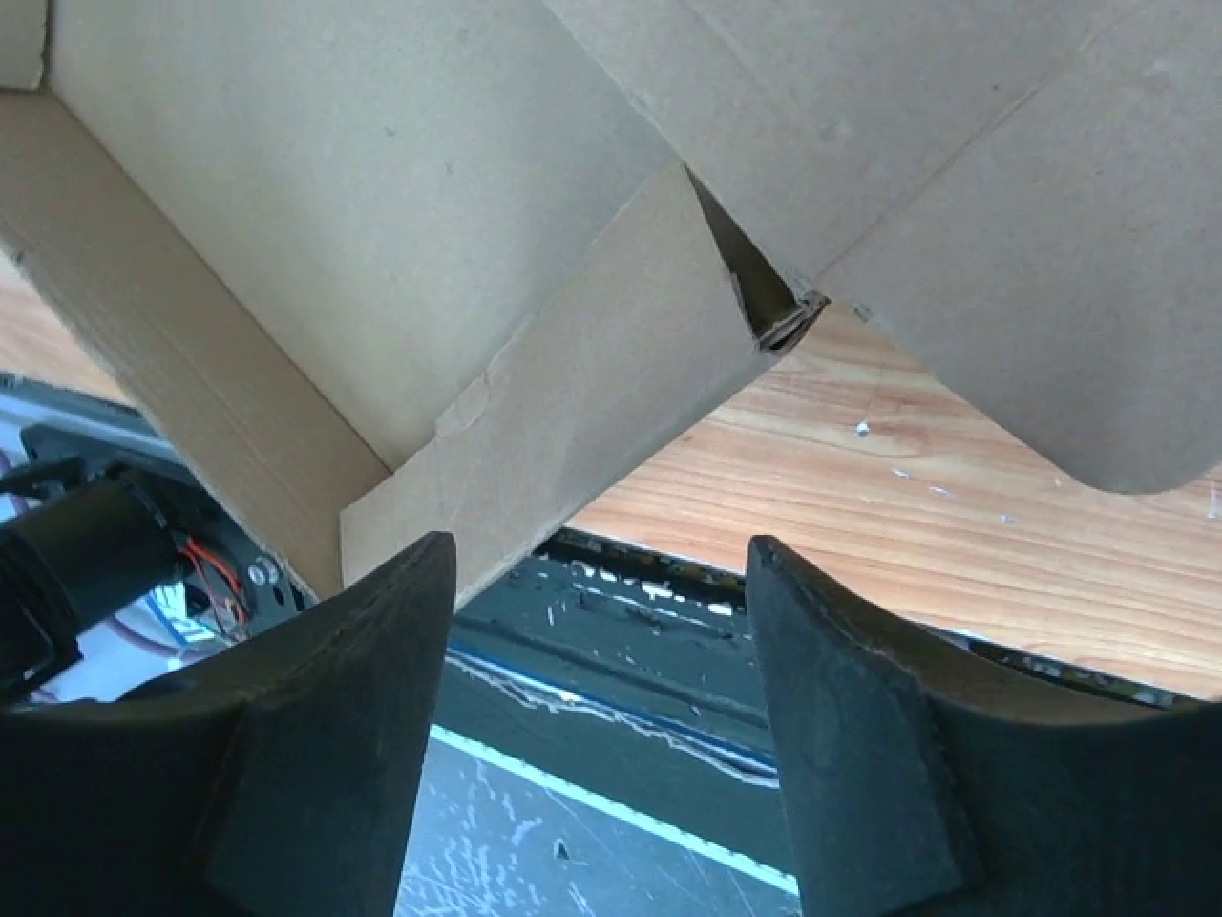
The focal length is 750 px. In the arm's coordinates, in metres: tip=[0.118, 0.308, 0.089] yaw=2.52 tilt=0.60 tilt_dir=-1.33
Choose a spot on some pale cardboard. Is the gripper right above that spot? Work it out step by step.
Pale cardboard: pixel (990, 172)
Going straight down, the gripper lands at: (714, 405)
Gap right in the picture ≈ 0.059 m
Gap up in the picture ≈ 0.073 m
Picture right, in the arm's axes = (cos(yaw), sin(yaw)) = (cos(2.52), sin(2.52)) = (-0.813, 0.582)
Picture up, in the arm's axes = (-sin(yaw), cos(yaw)) = (-0.582, -0.813)
Move = gap right * picture right + gap up * picture up = 0.059 * (-0.813, 0.582) + 0.073 * (-0.582, -0.813) = (-0.090, -0.025) m
Goal = tip + move = (0.118, 0.308) + (-0.090, -0.025) = (0.028, 0.283) m
Length of the move = sqrt((-0.090)^2 + (-0.025)^2) = 0.093 m
Lined up (within 0.02 m)? 0.093 >= 0.02, so no
